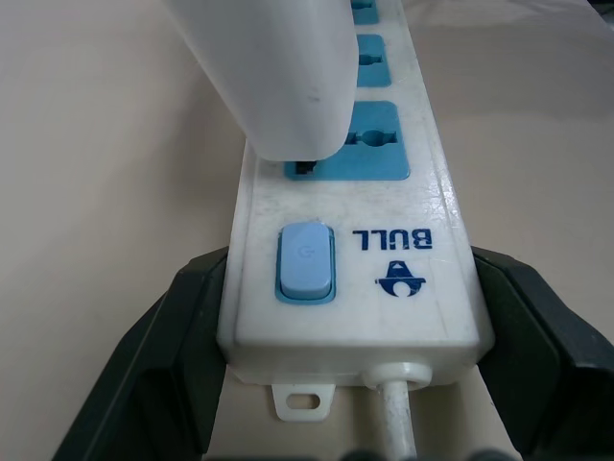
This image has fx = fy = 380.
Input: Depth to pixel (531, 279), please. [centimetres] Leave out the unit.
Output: 7.3
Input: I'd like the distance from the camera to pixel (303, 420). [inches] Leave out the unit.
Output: 3.6
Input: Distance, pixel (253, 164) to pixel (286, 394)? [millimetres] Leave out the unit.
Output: 60
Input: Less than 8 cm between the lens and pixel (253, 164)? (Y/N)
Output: N
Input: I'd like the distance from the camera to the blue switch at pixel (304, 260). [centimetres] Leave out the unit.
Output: 8.2
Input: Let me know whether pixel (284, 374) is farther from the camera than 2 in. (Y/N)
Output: Y
